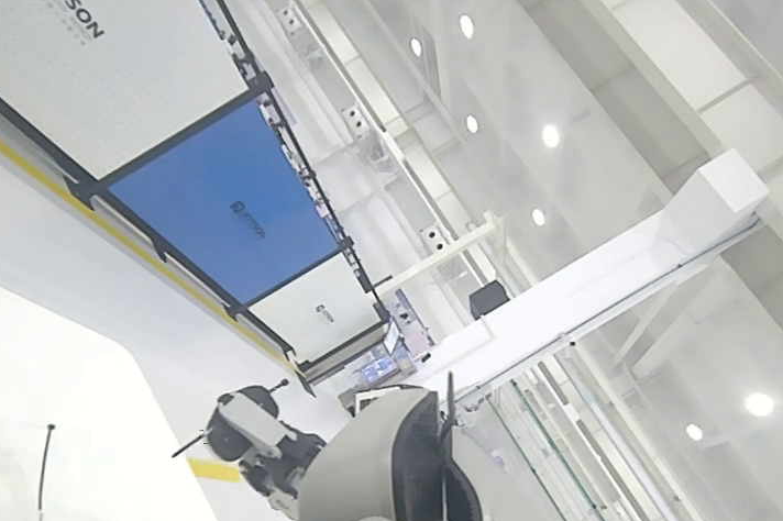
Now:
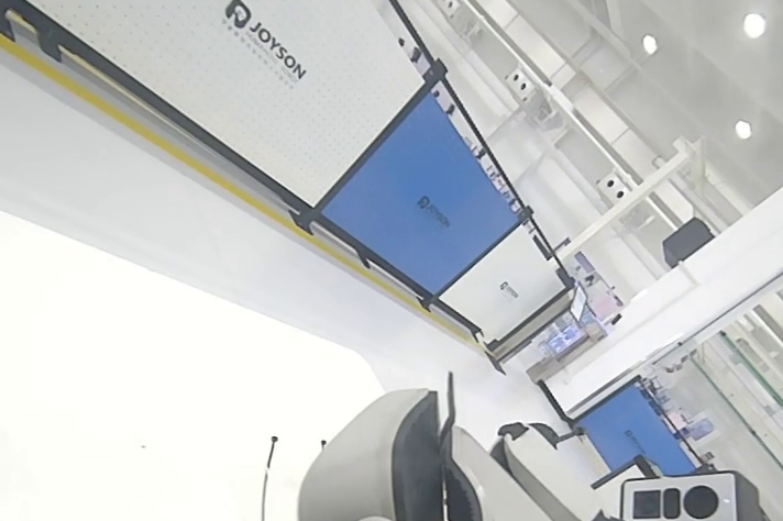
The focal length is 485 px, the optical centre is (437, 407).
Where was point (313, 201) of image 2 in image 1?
[99, 174]
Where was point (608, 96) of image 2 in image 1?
[435, 157]
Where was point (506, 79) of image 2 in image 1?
[342, 112]
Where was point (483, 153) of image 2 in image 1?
[308, 176]
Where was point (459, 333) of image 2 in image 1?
[268, 348]
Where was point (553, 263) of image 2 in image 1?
[371, 296]
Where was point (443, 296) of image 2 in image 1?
[253, 307]
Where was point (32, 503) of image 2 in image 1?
out of view
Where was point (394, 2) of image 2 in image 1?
out of view
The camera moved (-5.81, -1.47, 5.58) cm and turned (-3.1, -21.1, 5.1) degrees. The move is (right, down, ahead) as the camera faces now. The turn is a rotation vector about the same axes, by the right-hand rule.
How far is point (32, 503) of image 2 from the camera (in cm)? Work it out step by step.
Match in image 1: out of view, so can't triangulate
Estimated depth ~ 27.7 cm
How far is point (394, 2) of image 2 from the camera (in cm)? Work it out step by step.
Match in image 1: out of view, so can't triangulate
Estimated depth ~ 181.9 cm
